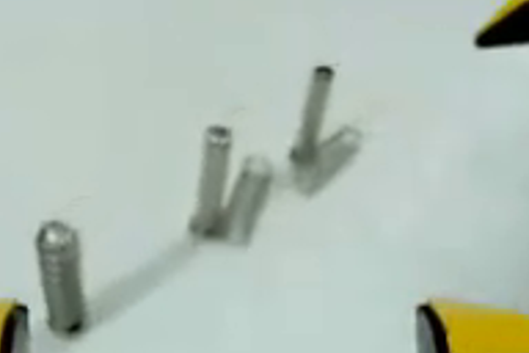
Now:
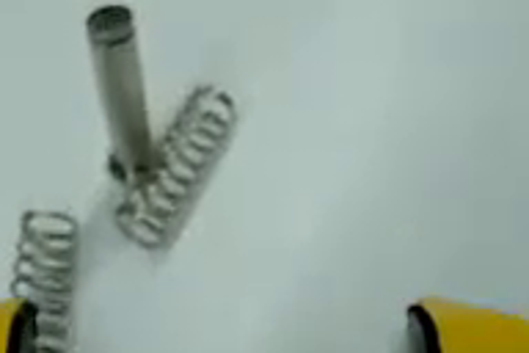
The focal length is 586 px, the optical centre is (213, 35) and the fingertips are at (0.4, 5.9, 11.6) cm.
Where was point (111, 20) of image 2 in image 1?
[326, 73]
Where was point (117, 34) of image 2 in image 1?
[322, 81]
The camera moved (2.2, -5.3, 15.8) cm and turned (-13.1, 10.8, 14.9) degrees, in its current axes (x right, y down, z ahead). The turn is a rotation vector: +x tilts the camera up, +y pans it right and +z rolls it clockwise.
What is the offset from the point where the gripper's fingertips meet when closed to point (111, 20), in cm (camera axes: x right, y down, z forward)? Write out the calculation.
Match in image 1: (326, 73)
Lens distortion: small
Without the rotation = (326, 73) rotated by (13.1, -10.8, -14.9) degrees = (204, -76)
Parallax in y = -76 - 20 = -96 px
Pixels from centre = -76 - 35 = -111 px
Depth = (focal length * move down - pixels from centre * move ahead) / parallax = (586 * (-5.3) - (-111) * 15.8) / (-96) = (-3105.8 - (-1753.8)) / (-96) = -1352 / (-96) = 14.1 cm
Right of the camera = (x - centre x) * depth / focal length = (111 - 213) * 14.1 / 586 = -2.5 cm
Down from the camera = (y - centre y) * depth / focal length = (20 - 35) * 14.1 / 586 = -0.4 cm
From the fingertips = (right, down, depth) - fingertips = (-2.5, -0.4, 14.1) - (0.4, 5.9, 11.6) = (-2.9, -6.3, 2.5) cm
Would the fingertips close on that exact spot? no
